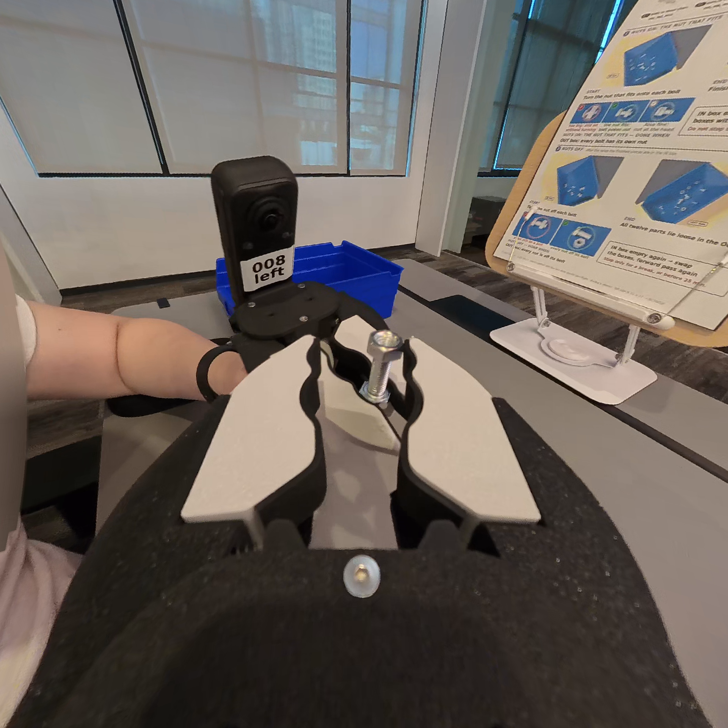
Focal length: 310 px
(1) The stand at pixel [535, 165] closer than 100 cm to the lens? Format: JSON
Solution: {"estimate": true}
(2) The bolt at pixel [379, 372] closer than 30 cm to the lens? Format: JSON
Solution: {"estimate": true}
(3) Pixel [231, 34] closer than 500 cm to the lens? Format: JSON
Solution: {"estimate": true}
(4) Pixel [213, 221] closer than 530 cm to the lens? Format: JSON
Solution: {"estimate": true}
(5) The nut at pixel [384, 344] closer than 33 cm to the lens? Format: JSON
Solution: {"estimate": true}
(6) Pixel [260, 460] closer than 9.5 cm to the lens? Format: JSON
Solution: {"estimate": true}
